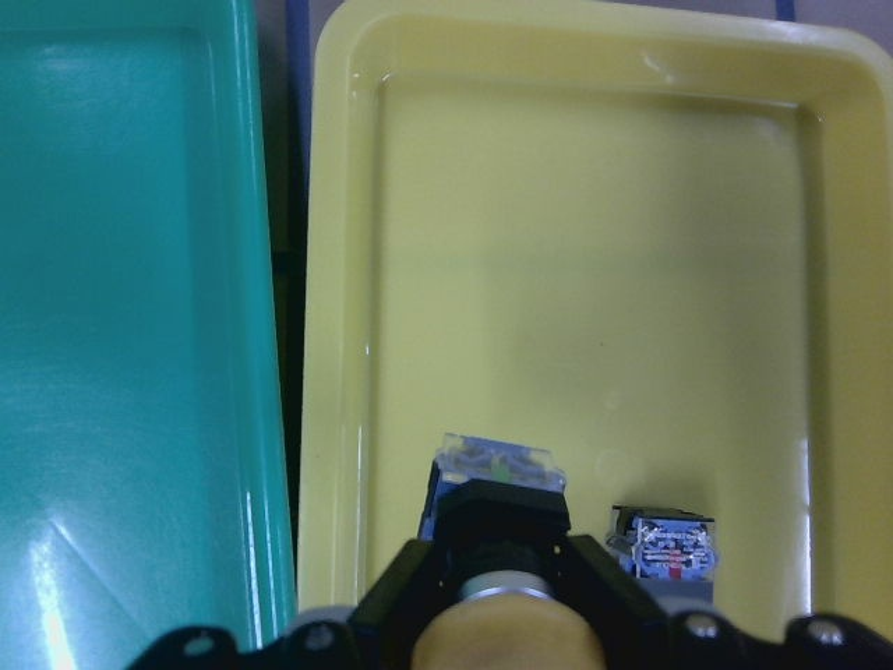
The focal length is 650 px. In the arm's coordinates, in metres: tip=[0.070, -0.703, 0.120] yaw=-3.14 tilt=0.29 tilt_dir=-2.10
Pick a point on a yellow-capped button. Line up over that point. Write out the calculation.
Yellow-capped button: at (496, 559)
Spot straight below the gripper: (439, 511)
Offset right in the image ~ -0.005 m (as if seen from straight overhead; perspective puts the point's pixel right of the landing spot)
Offset up in the image ~ 0.006 m (as if seen from straight overhead; perspective puts the point's pixel below the landing spot)
Image right, in the arm's axes = (cos(yaw), sin(yaw)) = (cos(-3.14), sin(-3.14)) = (-1.000, -0.002)
Image up, in the arm's axes = (-sin(yaw), cos(yaw)) = (0.002, -1.000)
Move = offset right * image right + offset up * image up = -0.005 * (-1.000, -0.002) + 0.006 * (0.002, -1.000) = (0.005, -0.006) m
New position = tip + move = (0.070, -0.703) + (0.005, -0.006) = (0.075, -0.709) m
Distance to move = sqrt(0.005**2 + (-0.006)**2) = 0.008 m
Already lined up (within 0.02 m)? 0.008 < 0.02, so yes
